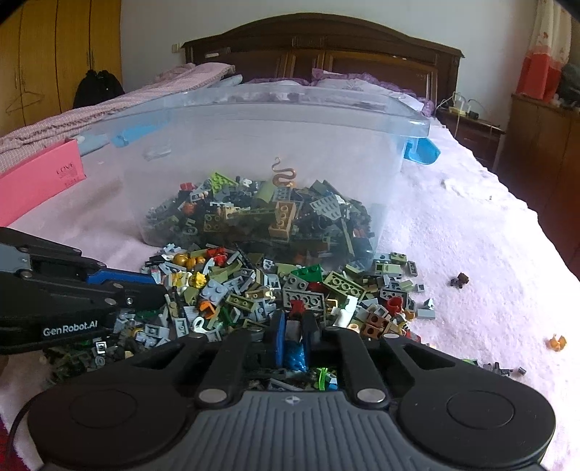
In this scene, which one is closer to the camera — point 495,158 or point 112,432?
point 112,432

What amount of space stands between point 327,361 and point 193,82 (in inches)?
64.94

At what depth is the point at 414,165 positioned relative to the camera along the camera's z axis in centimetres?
49.0

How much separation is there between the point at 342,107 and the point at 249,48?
80.17 inches

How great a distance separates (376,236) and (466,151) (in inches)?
29.68

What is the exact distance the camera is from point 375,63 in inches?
53.32

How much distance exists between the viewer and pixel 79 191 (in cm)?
38.4

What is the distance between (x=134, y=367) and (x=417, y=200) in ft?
1.26

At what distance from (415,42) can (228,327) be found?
1964mm

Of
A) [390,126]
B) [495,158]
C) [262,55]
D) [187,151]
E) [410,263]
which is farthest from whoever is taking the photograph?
[262,55]

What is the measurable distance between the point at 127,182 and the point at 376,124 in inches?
8.69

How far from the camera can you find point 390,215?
1.036ft

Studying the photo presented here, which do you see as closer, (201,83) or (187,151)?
(187,151)

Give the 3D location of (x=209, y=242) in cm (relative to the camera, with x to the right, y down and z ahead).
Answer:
(-7.6, -1.0, 23.8)

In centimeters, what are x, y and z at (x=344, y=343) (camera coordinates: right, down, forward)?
(1.7, 3.0, 8.5)

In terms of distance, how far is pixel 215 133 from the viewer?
167mm

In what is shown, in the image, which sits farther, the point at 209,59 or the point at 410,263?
the point at 209,59

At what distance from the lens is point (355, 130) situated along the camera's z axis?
0.15 metres

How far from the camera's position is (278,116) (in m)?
0.15

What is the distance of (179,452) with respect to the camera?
37mm

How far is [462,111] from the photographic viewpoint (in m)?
1.25

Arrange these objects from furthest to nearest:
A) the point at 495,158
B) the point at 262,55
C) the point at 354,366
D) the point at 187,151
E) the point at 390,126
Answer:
the point at 262,55, the point at 495,158, the point at 187,151, the point at 390,126, the point at 354,366

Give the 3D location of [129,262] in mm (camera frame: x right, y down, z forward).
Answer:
(-162, 9, 232)
